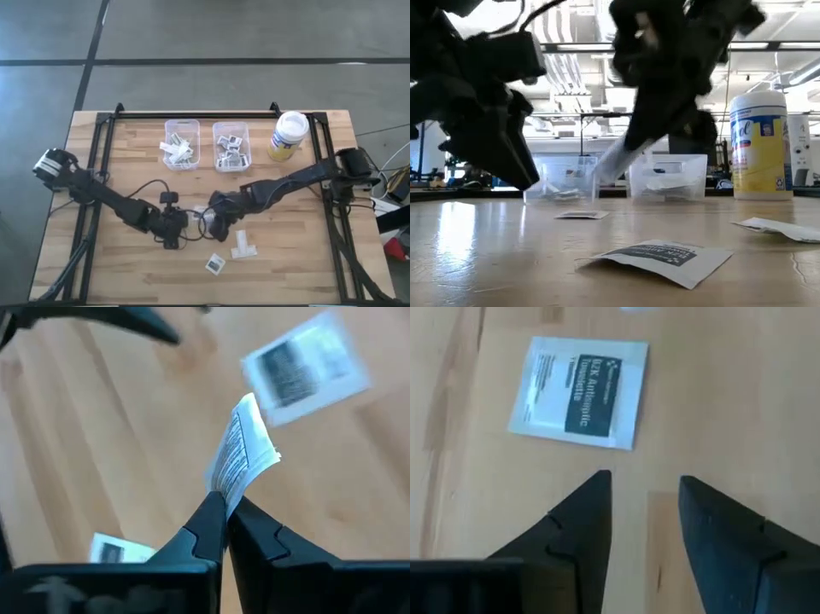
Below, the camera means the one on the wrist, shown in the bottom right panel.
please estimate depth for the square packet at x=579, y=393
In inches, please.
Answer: 6.2
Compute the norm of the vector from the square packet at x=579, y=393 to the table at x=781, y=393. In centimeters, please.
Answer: 8.4
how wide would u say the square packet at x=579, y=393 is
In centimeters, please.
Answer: 5.7
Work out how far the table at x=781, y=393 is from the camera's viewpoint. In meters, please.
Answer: 0.139
